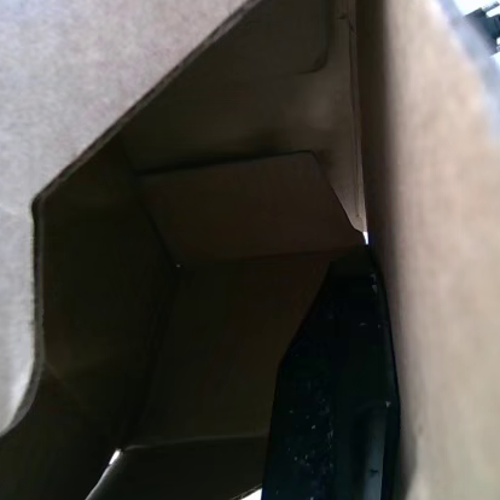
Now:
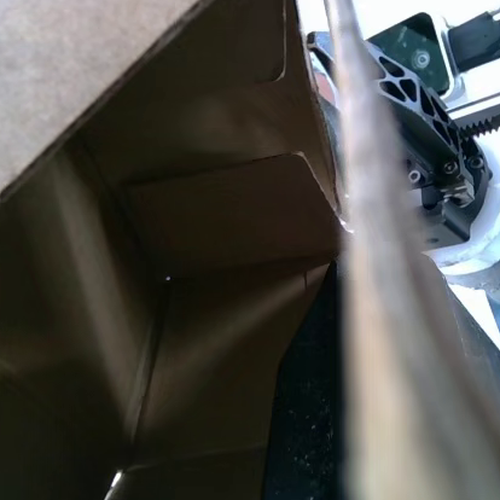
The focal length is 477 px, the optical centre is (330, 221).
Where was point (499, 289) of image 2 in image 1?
out of view
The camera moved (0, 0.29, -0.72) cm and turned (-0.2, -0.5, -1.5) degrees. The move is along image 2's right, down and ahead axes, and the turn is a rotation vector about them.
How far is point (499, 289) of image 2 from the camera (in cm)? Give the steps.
Match in image 1: out of view, so can't triangulate
Depth by eye ~ 26.4 cm
